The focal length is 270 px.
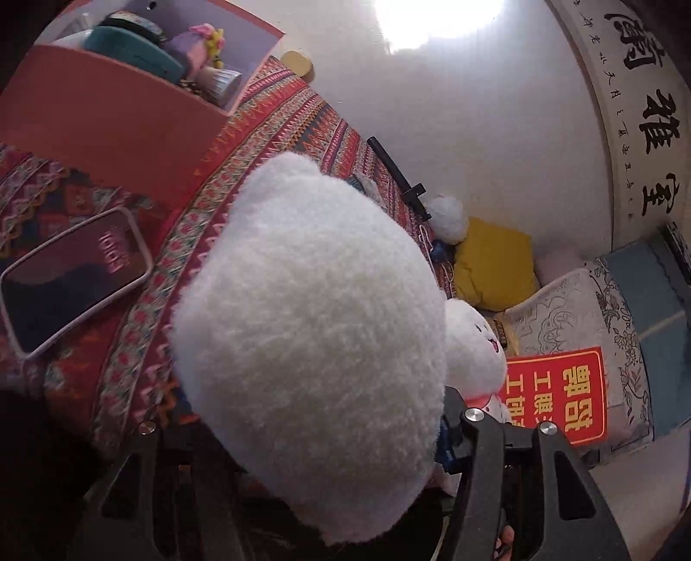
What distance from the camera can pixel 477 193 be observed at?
0.86 m

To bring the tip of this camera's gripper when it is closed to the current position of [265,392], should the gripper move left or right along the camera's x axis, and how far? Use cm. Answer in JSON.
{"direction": "left", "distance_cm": 2.2}

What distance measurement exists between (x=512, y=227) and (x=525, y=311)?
0.36 m

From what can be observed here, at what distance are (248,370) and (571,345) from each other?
1062 mm

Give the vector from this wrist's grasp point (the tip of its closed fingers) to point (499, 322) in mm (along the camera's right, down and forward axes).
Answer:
(614, 87, 809)

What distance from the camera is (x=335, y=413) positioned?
0.223 feet

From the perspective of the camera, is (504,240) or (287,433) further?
(504,240)

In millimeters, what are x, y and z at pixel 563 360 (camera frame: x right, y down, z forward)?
(676, 212, 605)

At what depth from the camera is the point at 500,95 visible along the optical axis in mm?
534

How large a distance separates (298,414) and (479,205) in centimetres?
105.6

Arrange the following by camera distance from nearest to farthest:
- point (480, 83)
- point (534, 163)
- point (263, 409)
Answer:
point (263, 409) < point (480, 83) < point (534, 163)

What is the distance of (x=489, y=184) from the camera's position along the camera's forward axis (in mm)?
813

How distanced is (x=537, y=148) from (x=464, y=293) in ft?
2.02

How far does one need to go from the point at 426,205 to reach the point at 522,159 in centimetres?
41.9

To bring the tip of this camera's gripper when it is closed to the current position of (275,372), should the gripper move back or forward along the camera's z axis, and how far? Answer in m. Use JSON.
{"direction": "back", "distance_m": 0.065}

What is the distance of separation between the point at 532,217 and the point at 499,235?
7.15 inches

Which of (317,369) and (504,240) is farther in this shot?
(504,240)

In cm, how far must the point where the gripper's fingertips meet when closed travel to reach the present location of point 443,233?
87.4

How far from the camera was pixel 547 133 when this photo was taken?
0.58 meters

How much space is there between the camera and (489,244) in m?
0.94

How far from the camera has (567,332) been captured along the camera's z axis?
0.72m

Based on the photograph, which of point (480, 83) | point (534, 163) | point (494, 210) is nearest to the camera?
point (480, 83)

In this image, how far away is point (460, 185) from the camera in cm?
84.5

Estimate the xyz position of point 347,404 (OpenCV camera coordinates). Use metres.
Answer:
(0.000, 0.031, 0.069)

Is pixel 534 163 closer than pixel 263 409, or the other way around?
pixel 263 409

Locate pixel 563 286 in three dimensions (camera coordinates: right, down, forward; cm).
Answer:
(85.3, -2.4, 78.8)

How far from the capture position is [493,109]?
0.58 meters
